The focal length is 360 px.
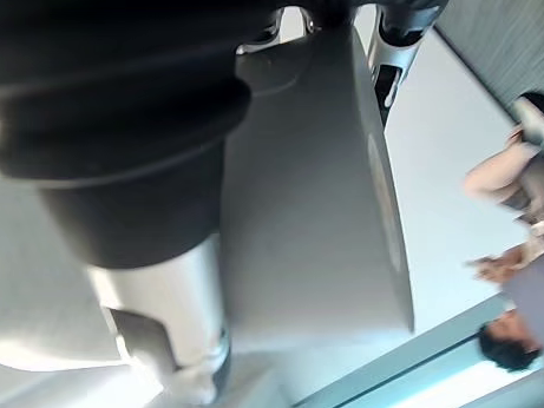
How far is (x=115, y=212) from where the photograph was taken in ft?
0.218

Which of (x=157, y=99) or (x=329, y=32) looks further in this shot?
(x=329, y=32)

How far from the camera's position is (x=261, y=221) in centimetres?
9.0

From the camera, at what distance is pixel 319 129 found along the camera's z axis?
3.28 inches

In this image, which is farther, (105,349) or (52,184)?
(105,349)

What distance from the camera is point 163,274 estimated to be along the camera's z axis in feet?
0.259

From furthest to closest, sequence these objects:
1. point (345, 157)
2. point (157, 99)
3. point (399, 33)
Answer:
point (399, 33), point (345, 157), point (157, 99)

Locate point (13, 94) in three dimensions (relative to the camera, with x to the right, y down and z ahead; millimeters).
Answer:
(-37, -15, 49)

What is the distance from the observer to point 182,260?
7.8cm

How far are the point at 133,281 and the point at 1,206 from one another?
0.134 ft

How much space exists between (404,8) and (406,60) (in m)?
0.080

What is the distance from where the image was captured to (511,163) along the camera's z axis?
1.504 m

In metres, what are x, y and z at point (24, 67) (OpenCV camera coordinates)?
(-0.033, -0.018, 0.046)

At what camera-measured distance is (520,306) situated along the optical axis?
1070mm

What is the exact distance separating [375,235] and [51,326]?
0.087 m

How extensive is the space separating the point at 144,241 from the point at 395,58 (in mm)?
116

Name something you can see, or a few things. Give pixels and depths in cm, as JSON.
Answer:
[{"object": "cup", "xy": [312, 190], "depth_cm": 8.3}]

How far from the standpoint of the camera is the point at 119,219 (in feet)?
0.221
